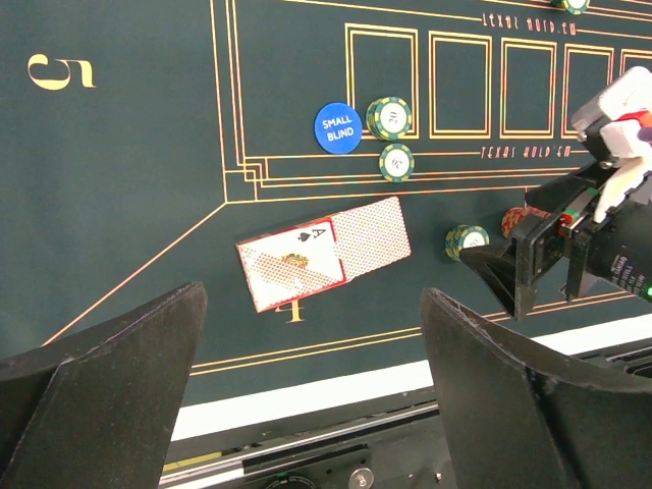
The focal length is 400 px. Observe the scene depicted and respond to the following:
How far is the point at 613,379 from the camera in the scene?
2.69 inches

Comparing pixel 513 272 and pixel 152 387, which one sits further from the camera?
pixel 513 272

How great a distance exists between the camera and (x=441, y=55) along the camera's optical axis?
0.414 m

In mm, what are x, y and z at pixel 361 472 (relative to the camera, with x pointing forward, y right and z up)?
(442, 42, -248)

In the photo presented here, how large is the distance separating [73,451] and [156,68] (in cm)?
33.3

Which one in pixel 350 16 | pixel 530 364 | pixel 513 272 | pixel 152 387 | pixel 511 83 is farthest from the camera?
pixel 511 83

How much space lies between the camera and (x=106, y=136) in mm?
327

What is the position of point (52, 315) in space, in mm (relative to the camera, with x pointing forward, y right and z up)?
(332, -227, -55)

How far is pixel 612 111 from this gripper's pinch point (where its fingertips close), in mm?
196

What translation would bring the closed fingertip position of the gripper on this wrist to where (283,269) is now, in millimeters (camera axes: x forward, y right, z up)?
(218, -32, -1)

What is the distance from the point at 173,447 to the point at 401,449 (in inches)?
9.90

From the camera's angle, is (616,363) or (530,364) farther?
(616,363)

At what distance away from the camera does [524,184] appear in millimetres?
469

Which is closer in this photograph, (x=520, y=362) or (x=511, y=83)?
(x=520, y=362)

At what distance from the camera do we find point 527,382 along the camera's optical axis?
0.235 ft

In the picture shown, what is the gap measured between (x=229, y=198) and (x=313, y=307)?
0.444ft

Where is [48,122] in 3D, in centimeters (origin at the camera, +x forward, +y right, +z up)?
(31.3, -21.8, 10.0)

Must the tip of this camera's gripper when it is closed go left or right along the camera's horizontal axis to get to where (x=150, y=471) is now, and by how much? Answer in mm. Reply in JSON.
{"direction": "left", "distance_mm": 42}

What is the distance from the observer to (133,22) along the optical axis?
0.323 meters

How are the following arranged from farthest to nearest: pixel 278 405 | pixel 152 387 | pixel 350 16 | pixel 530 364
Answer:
pixel 278 405 → pixel 350 16 → pixel 152 387 → pixel 530 364

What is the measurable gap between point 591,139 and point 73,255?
1.256ft

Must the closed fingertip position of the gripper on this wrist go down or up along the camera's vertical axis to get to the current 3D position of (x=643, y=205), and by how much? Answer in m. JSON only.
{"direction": "up", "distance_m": 0.046}

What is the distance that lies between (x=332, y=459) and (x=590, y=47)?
0.563 meters

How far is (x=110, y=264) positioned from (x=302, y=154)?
0.644 feet

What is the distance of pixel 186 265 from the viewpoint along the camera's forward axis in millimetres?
361

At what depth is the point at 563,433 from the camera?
0.199 ft

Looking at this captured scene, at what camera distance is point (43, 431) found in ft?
0.216
